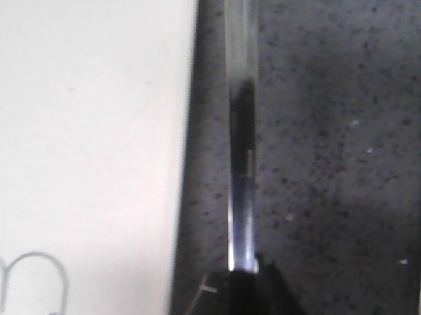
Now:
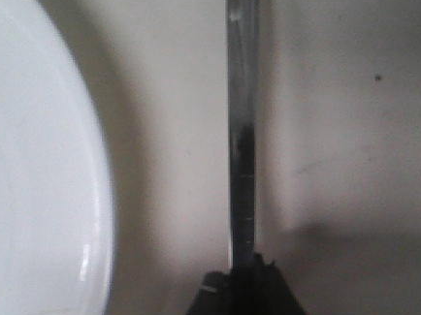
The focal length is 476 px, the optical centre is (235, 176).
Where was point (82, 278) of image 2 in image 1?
out of view
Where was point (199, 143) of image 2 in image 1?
out of view
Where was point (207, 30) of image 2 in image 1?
out of view
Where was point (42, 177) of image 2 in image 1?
out of view
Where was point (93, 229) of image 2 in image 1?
out of view
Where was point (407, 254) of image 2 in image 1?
out of view
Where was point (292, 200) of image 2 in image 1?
out of view
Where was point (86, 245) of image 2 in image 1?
out of view
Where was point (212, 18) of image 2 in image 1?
out of view
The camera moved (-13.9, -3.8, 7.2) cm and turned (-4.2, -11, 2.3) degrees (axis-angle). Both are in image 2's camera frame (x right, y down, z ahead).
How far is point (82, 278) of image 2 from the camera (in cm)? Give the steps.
Match in image 1: out of view, so can't triangulate
Depth by eye ≈ 13.8 cm
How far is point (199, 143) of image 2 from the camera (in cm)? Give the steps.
Match in image 1: out of view, so can't triangulate
Depth by eye ≈ 13.5 cm
